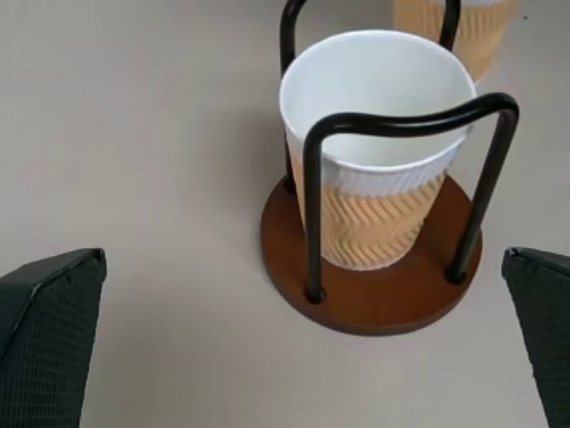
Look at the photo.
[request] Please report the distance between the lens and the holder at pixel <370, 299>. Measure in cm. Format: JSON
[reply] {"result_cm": 28.6}
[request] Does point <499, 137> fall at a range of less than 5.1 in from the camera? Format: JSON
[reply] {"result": false}
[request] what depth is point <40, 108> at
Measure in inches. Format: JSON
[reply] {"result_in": 14.8}
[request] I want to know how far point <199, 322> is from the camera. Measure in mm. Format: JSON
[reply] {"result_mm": 293}
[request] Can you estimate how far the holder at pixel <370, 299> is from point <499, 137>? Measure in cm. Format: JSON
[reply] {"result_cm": 10.0}
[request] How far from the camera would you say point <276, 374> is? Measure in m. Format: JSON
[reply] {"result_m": 0.278}
